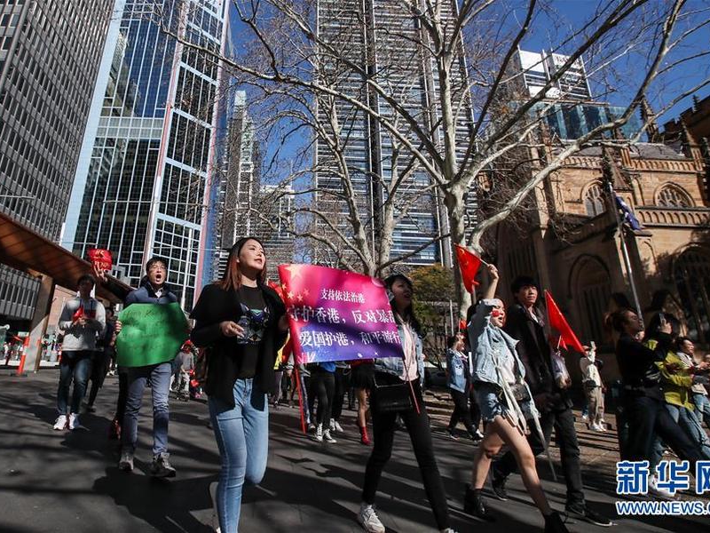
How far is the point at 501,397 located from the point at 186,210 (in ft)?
41.0

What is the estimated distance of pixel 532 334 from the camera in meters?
3.60

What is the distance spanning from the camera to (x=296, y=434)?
6735 mm

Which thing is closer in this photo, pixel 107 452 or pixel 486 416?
pixel 486 416

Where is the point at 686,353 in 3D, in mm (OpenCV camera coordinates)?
(4914, 1283, 5865)

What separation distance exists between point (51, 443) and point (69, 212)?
8335 cm

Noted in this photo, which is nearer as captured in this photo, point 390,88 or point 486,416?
point 486,416

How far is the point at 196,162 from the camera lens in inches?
505

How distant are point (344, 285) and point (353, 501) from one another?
193 centimetres

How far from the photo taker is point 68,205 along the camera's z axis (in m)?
65.4

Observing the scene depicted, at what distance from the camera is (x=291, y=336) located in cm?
264

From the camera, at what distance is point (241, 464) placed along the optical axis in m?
2.30

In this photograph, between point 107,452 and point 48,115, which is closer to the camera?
point 107,452

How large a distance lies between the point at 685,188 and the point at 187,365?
35.1m

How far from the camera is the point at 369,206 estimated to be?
1973 centimetres

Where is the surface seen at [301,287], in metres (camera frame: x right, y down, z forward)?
(-0.39, 0.15, 2.91)

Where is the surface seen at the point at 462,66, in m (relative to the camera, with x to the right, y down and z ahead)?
(3.01, -5.57, 11.08)

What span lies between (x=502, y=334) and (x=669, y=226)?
2541 centimetres

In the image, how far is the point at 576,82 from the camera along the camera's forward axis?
9033mm

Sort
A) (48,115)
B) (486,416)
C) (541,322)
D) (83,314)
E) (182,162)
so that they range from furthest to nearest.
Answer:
(48,115), (182,162), (83,314), (541,322), (486,416)

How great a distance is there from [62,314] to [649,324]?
7322mm

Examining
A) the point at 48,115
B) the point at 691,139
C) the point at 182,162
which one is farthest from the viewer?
the point at 48,115

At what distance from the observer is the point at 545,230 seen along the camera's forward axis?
2830 centimetres
